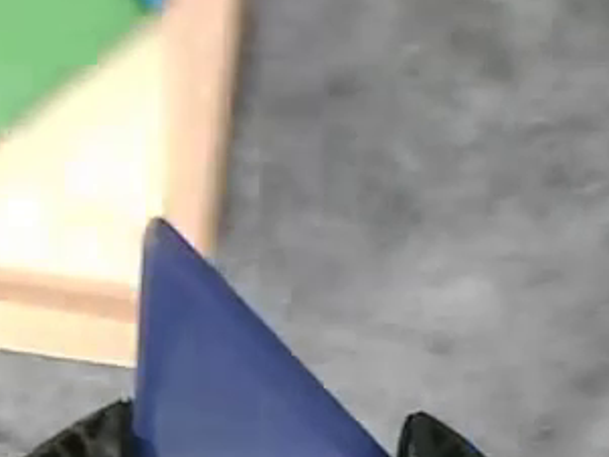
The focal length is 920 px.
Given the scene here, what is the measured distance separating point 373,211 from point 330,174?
0.01 m

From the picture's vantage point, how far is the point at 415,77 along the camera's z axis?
0.16 meters

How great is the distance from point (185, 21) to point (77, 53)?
0.063 feet

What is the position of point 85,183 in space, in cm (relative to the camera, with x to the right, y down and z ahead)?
(-3.9, -0.8, 16.2)

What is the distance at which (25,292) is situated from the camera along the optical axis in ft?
0.55

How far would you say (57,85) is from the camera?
6.13 inches

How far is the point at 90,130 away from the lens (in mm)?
159

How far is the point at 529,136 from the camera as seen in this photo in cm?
16.2

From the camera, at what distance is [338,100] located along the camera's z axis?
159mm

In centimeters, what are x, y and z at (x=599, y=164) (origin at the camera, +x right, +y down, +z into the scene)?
(5.0, -1.1, 16.4)

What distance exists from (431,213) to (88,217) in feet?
0.20

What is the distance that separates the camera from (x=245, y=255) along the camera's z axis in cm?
16.8

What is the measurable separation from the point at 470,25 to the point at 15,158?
8.1cm

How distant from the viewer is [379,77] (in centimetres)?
15.8

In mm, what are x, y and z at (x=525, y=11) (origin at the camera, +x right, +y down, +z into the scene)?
(35, -35, 155)

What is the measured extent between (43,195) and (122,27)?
0.110ft

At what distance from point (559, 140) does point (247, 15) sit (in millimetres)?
57

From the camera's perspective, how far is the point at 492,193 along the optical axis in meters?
0.17
